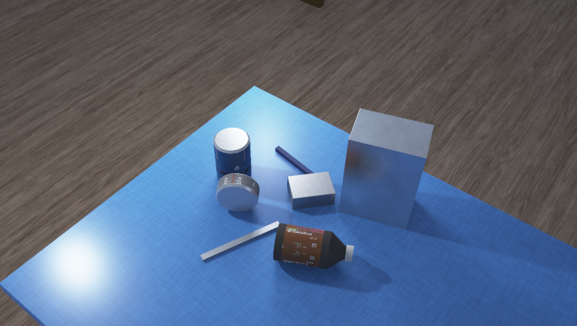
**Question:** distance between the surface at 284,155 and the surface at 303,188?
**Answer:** 12.9 centimetres.

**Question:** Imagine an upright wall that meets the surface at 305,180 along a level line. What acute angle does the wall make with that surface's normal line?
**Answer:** 0°.

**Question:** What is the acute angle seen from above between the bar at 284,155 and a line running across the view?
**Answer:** 47°.

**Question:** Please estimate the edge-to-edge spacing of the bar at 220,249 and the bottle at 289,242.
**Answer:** 2.7 centimetres.

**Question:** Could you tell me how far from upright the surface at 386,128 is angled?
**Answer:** 90°.

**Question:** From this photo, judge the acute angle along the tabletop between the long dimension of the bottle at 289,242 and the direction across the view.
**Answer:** 11°.

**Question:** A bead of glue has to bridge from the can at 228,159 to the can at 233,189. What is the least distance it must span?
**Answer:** 2.8 centimetres.

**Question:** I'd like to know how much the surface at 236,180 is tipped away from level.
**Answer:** 1°.

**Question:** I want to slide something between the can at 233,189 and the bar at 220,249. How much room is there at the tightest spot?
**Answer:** 4.6 centimetres.

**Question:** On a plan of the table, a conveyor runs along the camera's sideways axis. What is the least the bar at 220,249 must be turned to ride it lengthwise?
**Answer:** 30°.

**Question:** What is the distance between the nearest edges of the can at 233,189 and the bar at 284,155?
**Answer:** 12.6 centimetres.

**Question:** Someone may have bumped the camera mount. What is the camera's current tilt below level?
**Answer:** 47°.

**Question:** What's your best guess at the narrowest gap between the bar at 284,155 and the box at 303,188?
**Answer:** 1.3 centimetres.

